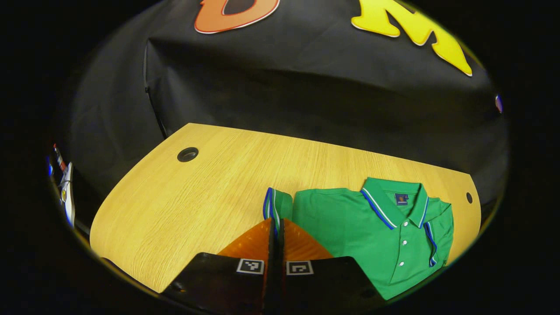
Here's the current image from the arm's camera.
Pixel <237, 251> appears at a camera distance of 7cm.
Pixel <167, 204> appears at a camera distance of 20cm.
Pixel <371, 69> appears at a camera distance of 21cm.
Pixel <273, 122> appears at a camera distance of 42cm.
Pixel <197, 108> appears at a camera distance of 45cm.
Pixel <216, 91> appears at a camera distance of 39cm.
